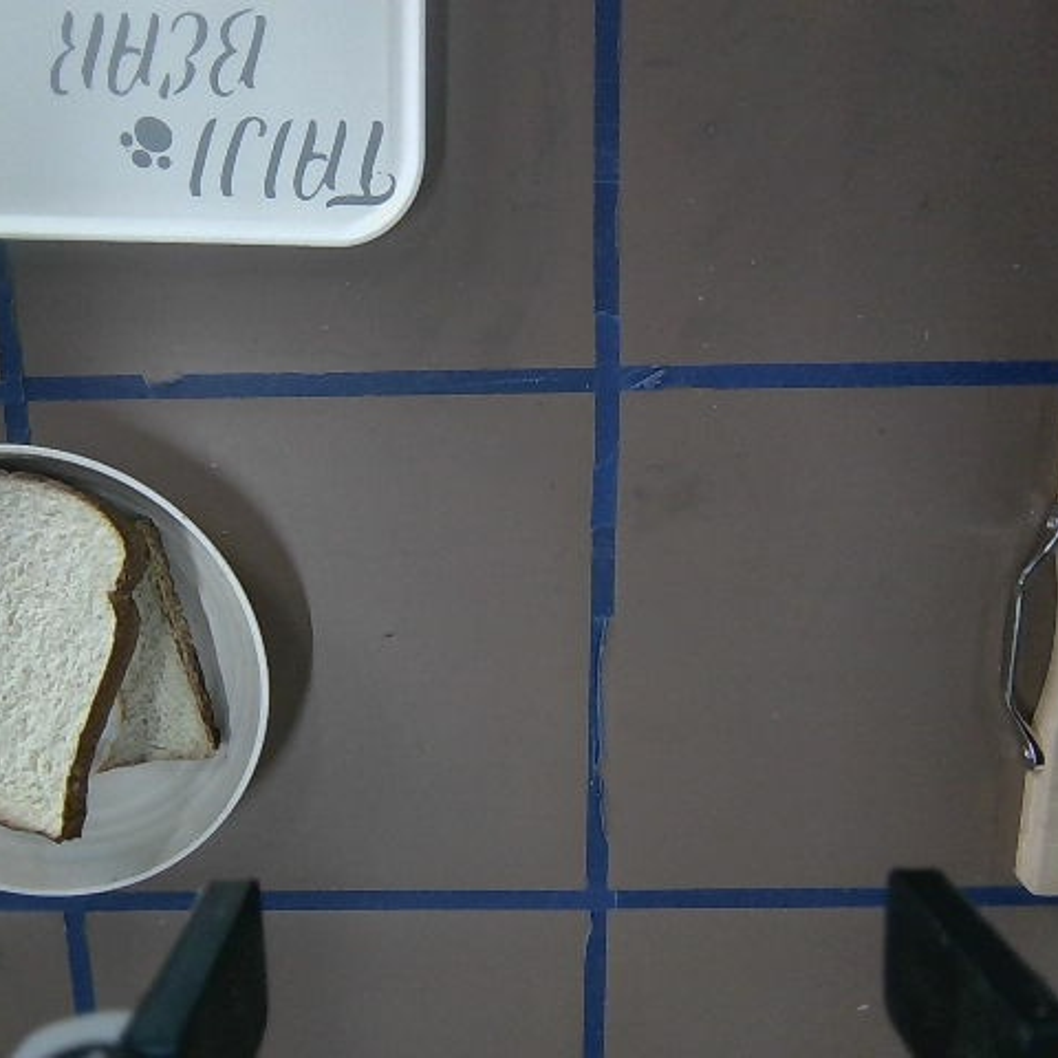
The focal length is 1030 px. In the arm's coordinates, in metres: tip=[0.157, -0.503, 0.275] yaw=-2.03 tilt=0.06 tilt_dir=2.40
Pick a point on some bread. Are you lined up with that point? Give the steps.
Bread: at (5, 629)
Where the gripper would land: (531, 555)
Offset right in the picture ≈ -0.209 m
Offset up in the picture ≈ -0.019 m
Picture right, in the arm's axes = (cos(yaw), sin(yaw)) = (cos(-2.03), sin(-2.03)) = (-0.443, -0.896)
Picture up, in the arm's axes = (-sin(yaw), cos(yaw)) = (0.896, -0.443)
Move = offset right * picture right + offset up * picture up = -0.209 * (-0.443, -0.896) + (-0.019) * (0.896, -0.443) = (0.076, 0.196) m
Target = tip + move = (0.157, -0.503) + (0.076, 0.196) = (0.233, -0.307) m
Distance to move = sqrt(0.076^2 + 0.196^2) = 0.210 m
Lined up (within 0.02 m)? 0.210 >= 0.02, so no
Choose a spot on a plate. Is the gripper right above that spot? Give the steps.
Plate: at (157, 810)
Where the gripper would land: (531, 555)
Offset right in the picture ≈ -0.167 m
Offset up in the picture ≈ -0.112 m
Picture right, in the arm's axes = (cos(yaw), sin(yaw)) = (cos(-2.03), sin(-2.03)) = (-0.443, -0.896)
Picture up, in the arm's axes = (-sin(yaw), cos(yaw)) = (0.896, -0.443)
Move = offset right * picture right + offset up * picture up = -0.167 * (-0.443, -0.896) + (-0.112) * (0.896, -0.443) = (-0.026, 0.199) m
Target = tip + move = (0.157, -0.503) + (-0.026, 0.199) = (0.131, -0.304) m
Distance to move = sqrt((-0.026)^2 + 0.199^2) = 0.201 m
Lined up (within 0.02 m)? 0.201 >= 0.02, so no
